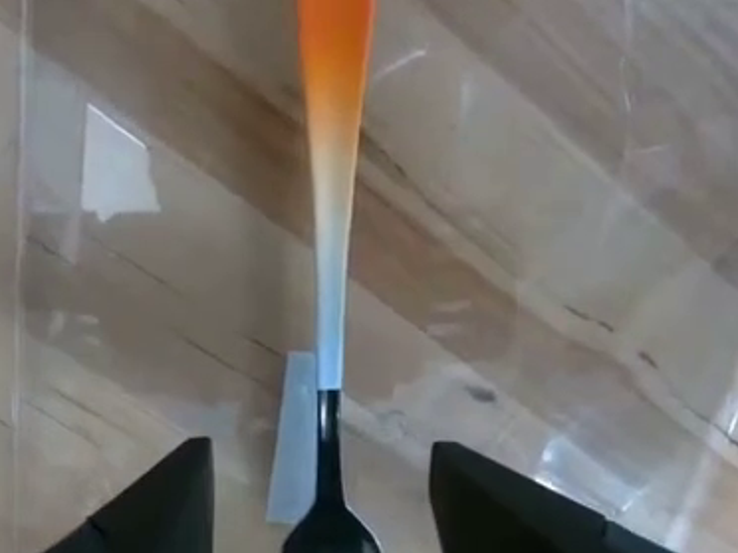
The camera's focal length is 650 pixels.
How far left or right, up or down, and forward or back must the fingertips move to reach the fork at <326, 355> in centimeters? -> left 0.2cm, up 1.5cm and forward 1.3cm
